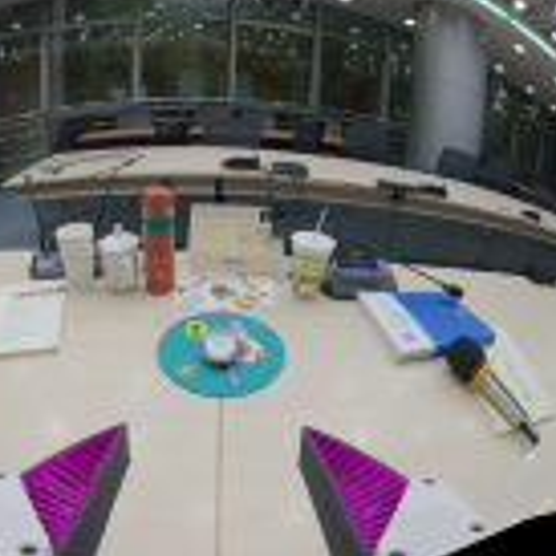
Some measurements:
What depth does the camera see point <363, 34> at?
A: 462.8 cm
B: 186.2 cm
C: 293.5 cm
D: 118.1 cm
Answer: A
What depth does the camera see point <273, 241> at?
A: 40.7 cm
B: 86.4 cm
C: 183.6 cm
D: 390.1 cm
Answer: B
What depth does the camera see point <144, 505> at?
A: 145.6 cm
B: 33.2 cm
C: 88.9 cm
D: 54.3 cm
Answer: B
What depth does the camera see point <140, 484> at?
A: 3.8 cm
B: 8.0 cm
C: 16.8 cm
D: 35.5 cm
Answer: D
